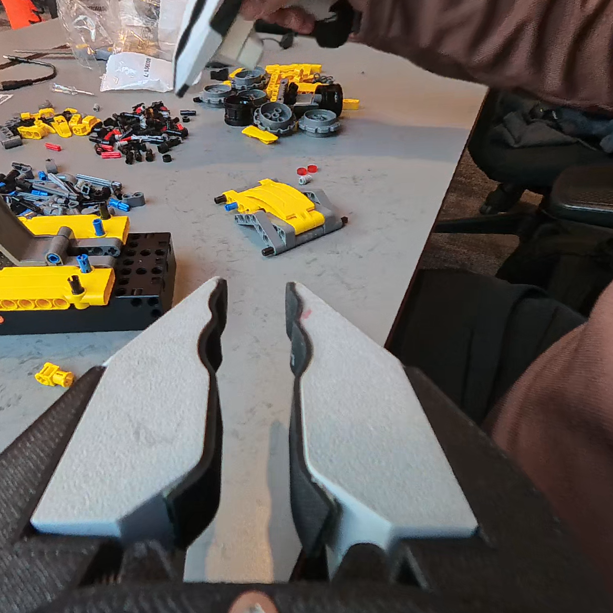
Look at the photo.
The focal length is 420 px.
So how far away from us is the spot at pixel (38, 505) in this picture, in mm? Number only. 60
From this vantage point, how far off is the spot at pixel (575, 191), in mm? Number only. 364
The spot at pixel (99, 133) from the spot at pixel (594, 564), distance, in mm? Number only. 460
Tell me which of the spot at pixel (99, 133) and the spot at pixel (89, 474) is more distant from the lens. spot at pixel (99, 133)
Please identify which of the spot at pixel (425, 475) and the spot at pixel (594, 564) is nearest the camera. spot at pixel (425, 475)
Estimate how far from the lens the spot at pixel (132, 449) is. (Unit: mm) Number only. 71
